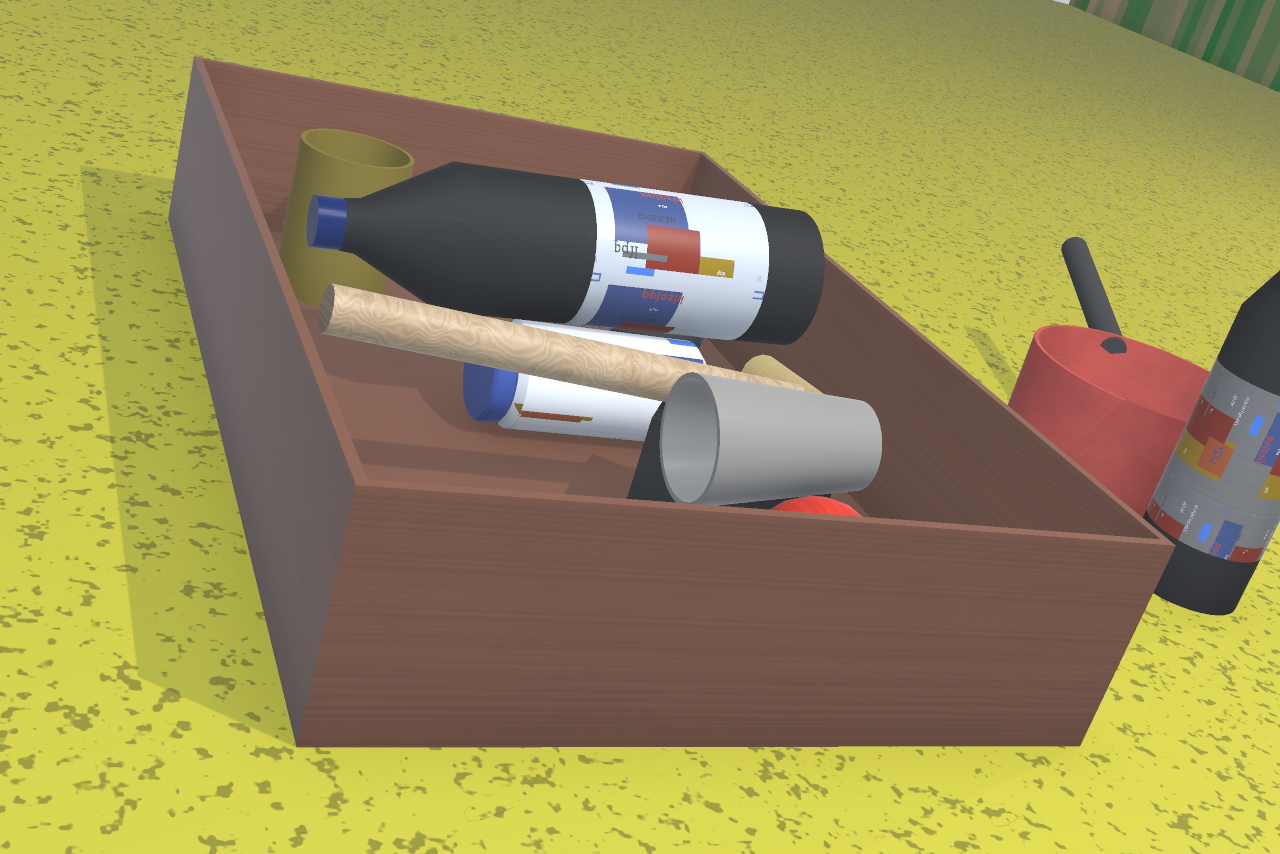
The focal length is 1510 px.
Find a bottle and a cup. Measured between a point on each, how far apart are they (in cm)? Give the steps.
Bottle: pixel (585, 252), depth ≈ 87.5 cm
Cup: pixel (763, 442), depth ≈ 73.5 cm
Offset in the image plane ≈ 14.2 cm
Depth offset = 87.5 - 73.5 = 14.0 cm
Total distance = √(offset in the image plane² + depth offset²) = √(14.2² + 14.0²) = 19.9 cm
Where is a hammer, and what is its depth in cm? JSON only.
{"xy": [522, 346], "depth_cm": 77.4}
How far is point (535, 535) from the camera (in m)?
0.590
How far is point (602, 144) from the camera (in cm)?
117.3
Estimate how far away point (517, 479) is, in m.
0.858
